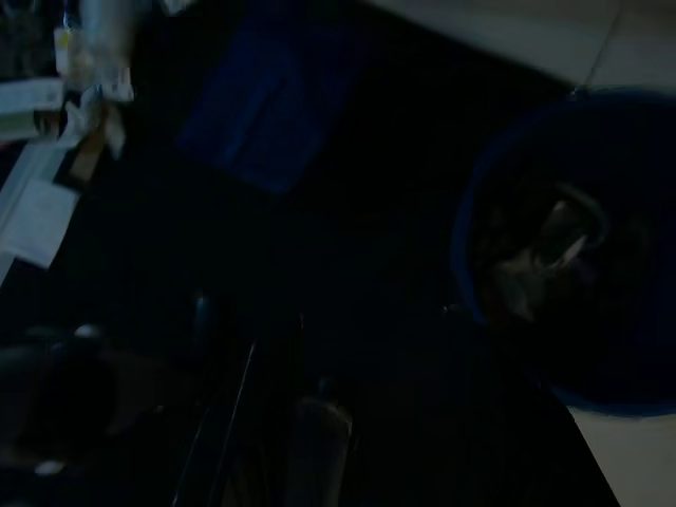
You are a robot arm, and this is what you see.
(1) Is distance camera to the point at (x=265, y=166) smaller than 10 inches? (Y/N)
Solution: N
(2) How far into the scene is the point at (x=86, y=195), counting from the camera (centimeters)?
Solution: Depth: 69.0 centimeters.
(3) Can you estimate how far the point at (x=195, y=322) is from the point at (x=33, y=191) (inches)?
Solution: About 13.7 inches.
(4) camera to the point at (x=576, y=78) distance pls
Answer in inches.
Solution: Maybe 25.8 inches.
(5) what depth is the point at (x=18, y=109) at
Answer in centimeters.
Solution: Close to 69.2 centimeters.
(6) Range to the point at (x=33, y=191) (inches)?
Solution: Maybe 27.4 inches.
